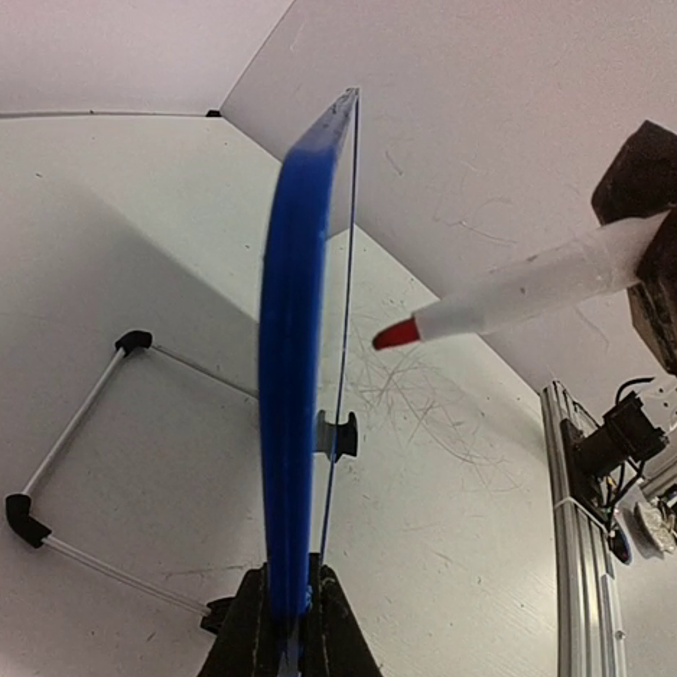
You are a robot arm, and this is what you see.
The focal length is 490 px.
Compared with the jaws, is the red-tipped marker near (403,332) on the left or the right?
Right
